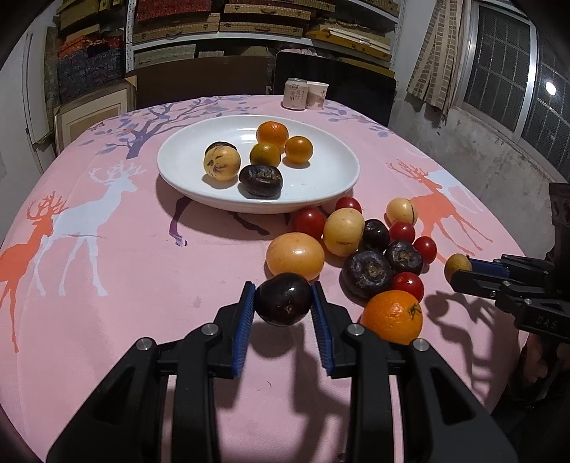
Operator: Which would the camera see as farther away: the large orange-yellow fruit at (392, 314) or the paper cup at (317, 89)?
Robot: the paper cup
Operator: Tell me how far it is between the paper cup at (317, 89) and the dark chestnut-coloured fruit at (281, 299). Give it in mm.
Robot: 614 millimetres
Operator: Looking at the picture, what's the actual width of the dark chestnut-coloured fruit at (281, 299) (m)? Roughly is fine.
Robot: 0.03 metres
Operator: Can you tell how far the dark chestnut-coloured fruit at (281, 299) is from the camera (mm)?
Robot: 105 millimetres
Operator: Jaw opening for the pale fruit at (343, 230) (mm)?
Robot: 32 millimetres
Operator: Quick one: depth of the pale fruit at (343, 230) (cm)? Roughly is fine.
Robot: 17 centimetres
